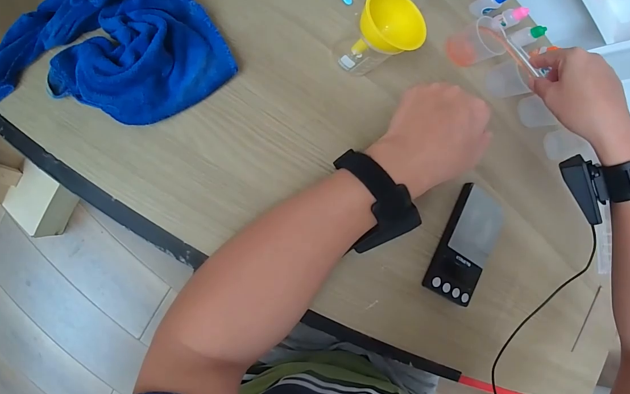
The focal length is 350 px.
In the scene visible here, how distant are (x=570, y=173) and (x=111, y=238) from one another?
102.2cm

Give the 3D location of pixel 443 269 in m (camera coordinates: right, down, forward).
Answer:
(0.144, 0.081, 0.369)

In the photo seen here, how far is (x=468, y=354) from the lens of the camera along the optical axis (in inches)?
15.62

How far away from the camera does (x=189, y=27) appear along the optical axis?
0.293 meters

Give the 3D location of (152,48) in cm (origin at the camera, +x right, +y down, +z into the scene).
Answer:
(-14.3, -12.6, 25.4)

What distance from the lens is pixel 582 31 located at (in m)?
0.996

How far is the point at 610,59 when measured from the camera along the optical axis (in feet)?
2.718

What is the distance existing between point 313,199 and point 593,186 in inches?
10.19

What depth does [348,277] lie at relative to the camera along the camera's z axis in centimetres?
34.2

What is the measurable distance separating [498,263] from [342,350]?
0.805ft

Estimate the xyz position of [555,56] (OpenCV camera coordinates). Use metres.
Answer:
(0.232, -0.157, 0.277)

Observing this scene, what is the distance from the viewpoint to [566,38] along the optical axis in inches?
41.41

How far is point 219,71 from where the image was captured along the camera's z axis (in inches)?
11.99

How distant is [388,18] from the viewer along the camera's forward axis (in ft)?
0.917

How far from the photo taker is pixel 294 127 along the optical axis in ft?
1.115
